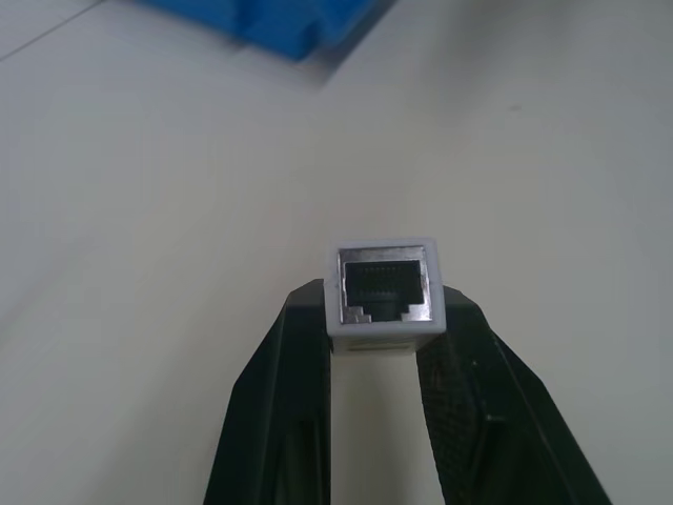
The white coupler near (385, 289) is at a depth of 7.4 centimeters.
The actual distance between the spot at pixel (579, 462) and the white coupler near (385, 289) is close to 3.8 centimeters.
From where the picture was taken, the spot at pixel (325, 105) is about 19.8 centimeters away.
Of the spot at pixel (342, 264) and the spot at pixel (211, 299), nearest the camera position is the spot at pixel (342, 264).
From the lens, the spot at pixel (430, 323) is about 7.3 centimeters away.
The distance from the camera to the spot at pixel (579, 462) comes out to 5.7 centimeters.
